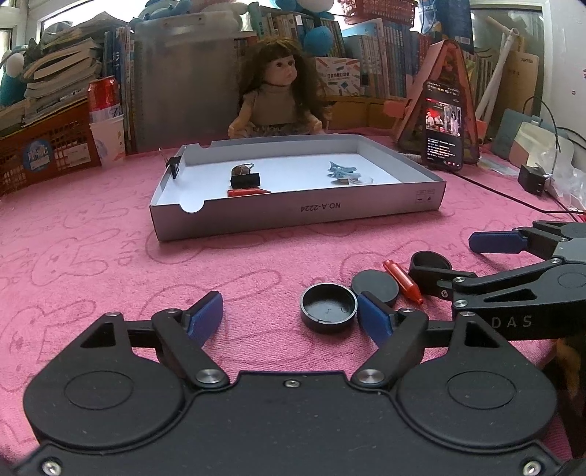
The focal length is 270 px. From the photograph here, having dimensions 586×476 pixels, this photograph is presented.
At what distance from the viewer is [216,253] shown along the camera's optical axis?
21.4cm

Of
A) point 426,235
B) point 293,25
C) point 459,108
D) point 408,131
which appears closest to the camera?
point 426,235

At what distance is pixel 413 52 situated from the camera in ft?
1.989

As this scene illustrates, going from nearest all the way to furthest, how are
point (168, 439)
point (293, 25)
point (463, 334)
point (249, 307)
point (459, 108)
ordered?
1. point (168, 439)
2. point (463, 334)
3. point (249, 307)
4. point (459, 108)
5. point (293, 25)

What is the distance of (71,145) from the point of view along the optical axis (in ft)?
1.437

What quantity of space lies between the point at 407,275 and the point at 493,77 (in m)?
0.786

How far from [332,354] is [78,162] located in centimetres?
63.4

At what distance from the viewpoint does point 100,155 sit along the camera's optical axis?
0.434 m

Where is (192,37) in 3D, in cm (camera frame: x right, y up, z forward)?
(-21.6, 42.1, 45.6)

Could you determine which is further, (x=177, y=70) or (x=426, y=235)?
(x=177, y=70)

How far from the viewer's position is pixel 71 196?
33.5 cm

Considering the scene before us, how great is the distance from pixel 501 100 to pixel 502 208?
0.568 meters

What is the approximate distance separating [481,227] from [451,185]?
127 millimetres

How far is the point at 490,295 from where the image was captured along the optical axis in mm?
102

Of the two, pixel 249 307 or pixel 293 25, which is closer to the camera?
pixel 249 307

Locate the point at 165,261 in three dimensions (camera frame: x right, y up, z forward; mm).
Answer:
(-103, -25, 204)

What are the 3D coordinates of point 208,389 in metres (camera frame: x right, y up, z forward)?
(-0.020, -0.038, 0.055)

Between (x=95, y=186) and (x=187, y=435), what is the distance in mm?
458

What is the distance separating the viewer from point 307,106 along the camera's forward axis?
1.685 ft

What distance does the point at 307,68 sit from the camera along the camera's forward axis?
48.5 centimetres

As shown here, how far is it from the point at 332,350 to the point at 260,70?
488 millimetres

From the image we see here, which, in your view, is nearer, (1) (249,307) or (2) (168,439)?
(2) (168,439)

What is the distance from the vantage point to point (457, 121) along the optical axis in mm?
400
